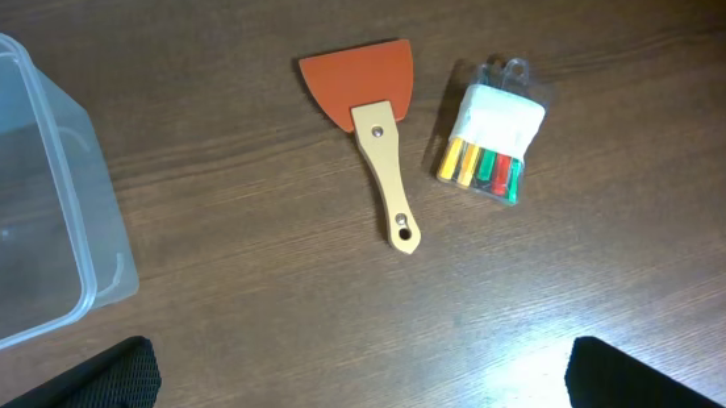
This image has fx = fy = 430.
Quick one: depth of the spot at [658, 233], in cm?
39.2cm.

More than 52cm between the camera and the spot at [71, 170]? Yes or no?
No.

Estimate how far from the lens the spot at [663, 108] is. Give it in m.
0.412m.

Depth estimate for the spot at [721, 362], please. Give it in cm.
38.0cm.

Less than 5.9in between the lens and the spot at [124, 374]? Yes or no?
Yes.

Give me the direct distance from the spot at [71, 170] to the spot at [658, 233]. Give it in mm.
475mm.

